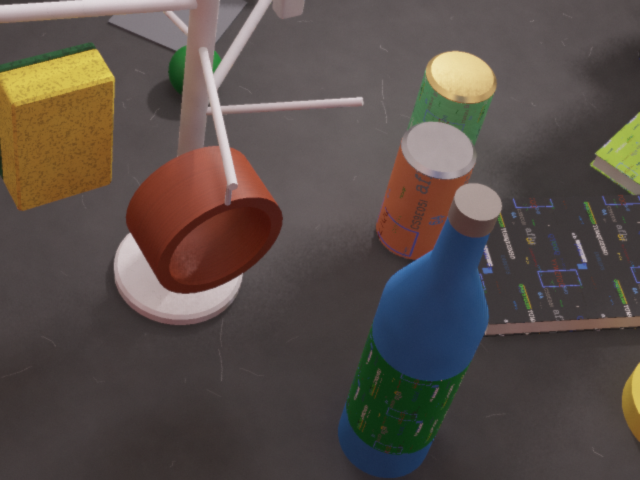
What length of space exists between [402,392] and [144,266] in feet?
0.938

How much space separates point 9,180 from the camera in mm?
791

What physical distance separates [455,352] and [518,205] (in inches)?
13.75

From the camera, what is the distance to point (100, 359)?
3.147 ft

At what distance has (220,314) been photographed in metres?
1.004

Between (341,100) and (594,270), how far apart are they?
357 millimetres

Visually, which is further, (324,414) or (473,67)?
(473,67)

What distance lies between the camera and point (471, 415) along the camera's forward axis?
0.981 metres

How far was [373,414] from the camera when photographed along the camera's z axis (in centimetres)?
87.1

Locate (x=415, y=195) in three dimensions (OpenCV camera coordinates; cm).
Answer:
(8.2, -3.8, 100.3)

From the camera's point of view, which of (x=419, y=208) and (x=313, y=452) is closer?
(x=313, y=452)

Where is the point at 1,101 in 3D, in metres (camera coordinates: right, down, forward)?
(-0.201, -0.088, 0.738)

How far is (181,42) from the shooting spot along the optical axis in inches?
47.22

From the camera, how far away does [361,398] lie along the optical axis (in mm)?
876

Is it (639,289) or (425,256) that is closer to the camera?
(425,256)

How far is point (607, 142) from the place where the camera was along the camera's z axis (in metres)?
1.184

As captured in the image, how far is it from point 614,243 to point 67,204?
50.8 cm
